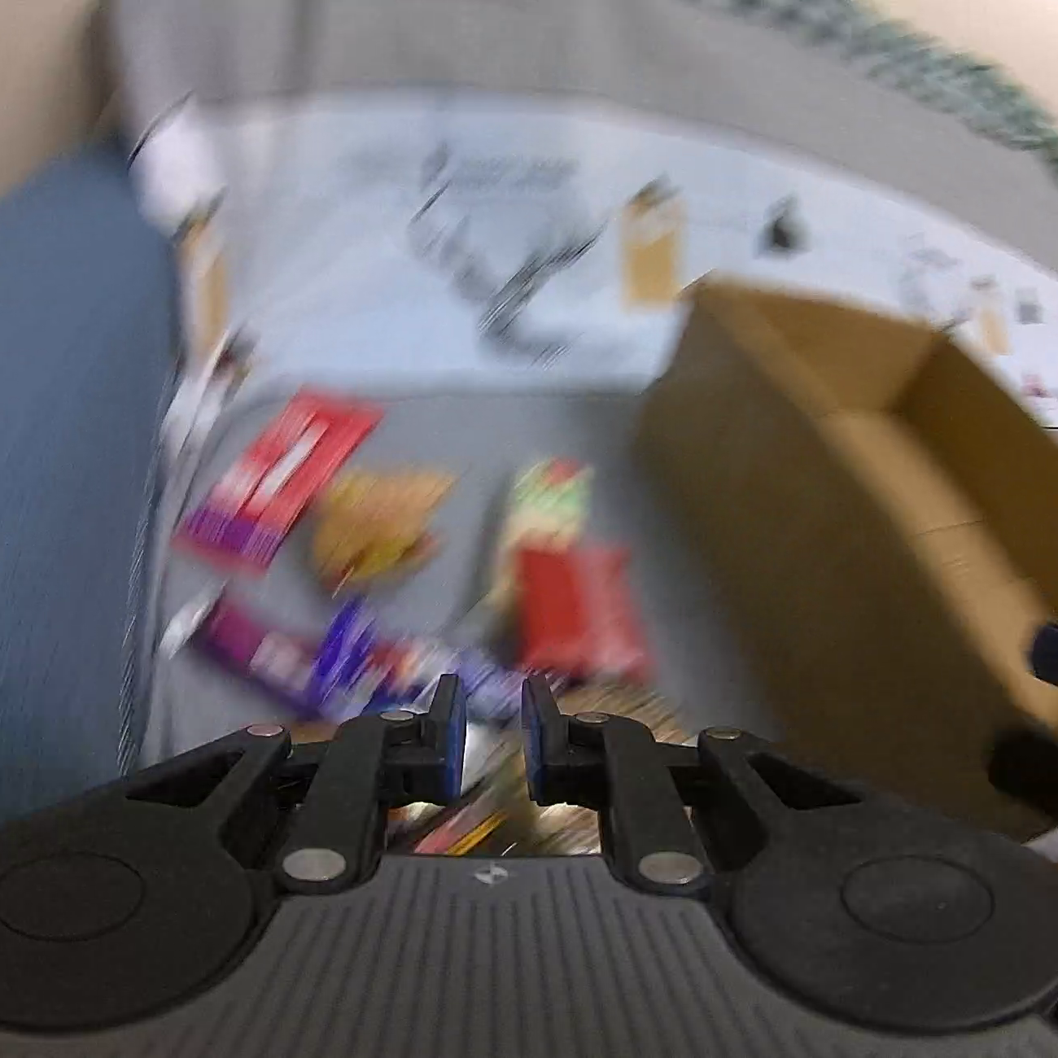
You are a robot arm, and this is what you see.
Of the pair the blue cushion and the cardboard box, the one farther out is the cardboard box.
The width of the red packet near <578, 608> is 5 cm.
